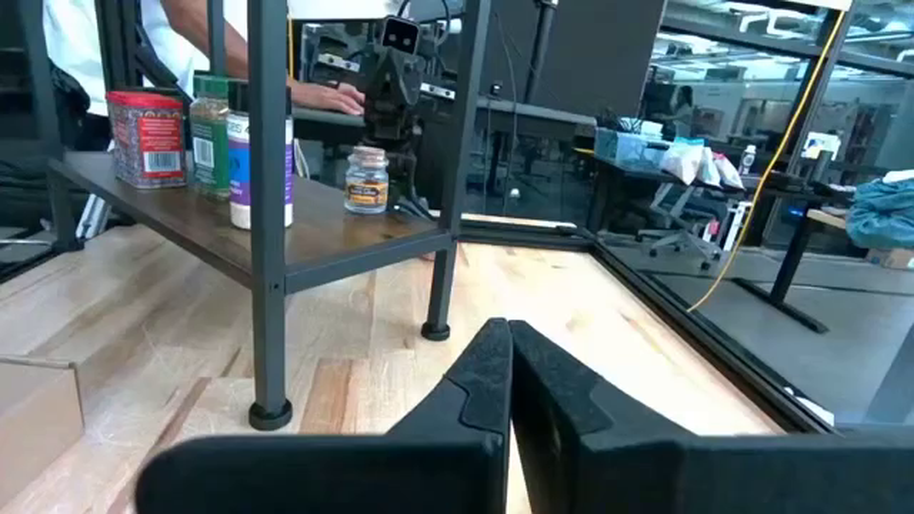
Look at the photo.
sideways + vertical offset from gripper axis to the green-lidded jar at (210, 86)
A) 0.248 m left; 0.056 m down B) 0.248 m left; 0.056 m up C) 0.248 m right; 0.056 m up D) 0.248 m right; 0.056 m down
B) 0.248 m left; 0.056 m up
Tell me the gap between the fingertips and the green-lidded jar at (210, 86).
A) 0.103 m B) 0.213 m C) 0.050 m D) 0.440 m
D) 0.440 m
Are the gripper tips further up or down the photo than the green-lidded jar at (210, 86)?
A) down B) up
A) down
